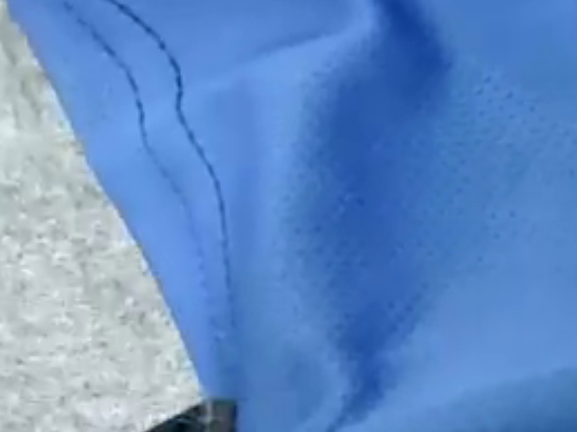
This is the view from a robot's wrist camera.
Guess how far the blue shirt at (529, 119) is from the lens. About 4.7 inches
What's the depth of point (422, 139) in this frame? About 4.7 inches
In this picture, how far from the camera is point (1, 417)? About 6.7 inches
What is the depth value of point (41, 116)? About 6.1 inches
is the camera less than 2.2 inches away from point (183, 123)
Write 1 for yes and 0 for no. 0
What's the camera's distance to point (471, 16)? About 4.7 inches
